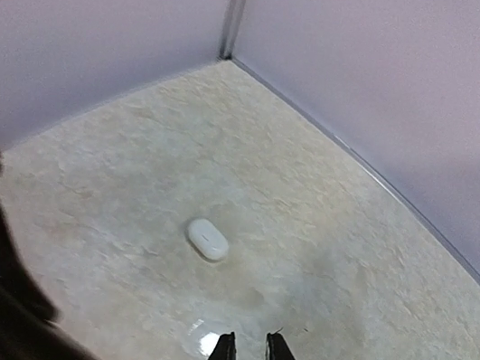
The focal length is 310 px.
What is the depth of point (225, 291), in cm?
40.0
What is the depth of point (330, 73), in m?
0.603
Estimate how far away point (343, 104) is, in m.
0.619
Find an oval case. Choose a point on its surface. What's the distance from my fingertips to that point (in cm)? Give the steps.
Where the fingertips would meet: pixel (249, 346), depth ≈ 9.3 cm
Oval case: pixel (207, 240), depth ≈ 41.8 cm
Ahead = object depth - fingertip depth = 41.8 - 9.3 = 32.5 cm
Right of the fingertips ≈ -5.4 cm
Down from the fingertips ≈ 1.9 cm
Distance = √(ahead² + right² + down²) = √(32.5² + (-5.4)² + 1.9²) = 33.0 cm
